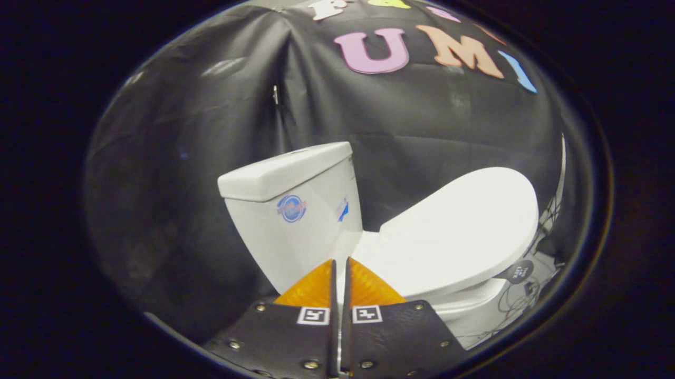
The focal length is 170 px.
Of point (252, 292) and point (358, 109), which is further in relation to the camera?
point (358, 109)

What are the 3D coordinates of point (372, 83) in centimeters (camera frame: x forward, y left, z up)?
(55.5, -12.3, 53.1)

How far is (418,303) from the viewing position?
0.067 meters

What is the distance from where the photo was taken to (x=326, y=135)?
0.699 metres

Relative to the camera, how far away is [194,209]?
0.370 metres

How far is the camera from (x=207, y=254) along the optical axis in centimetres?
39.3

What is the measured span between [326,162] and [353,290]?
0.859ft

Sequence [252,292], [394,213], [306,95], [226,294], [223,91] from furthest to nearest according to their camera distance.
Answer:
[394,213] > [306,95] > [252,292] > [226,294] > [223,91]

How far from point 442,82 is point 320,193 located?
0.680m

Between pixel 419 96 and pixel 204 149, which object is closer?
pixel 204 149

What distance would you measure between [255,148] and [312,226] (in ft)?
1.329

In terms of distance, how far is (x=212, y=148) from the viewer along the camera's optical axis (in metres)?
0.381

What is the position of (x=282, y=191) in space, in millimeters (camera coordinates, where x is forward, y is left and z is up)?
(220, 78, 8)

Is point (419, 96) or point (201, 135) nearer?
point (201, 135)

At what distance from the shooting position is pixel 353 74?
56.0 cm

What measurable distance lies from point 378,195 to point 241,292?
73.0cm

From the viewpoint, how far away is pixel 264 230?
0.733ft

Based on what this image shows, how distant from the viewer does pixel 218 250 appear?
1.384 ft

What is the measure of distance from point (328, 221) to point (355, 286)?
0.226 metres

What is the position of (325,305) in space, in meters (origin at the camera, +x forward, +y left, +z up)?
(0.078, 0.009, -0.070)

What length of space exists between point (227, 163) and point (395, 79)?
2.319 ft

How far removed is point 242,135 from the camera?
44.9 centimetres

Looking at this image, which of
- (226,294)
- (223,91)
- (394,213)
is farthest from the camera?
(394,213)
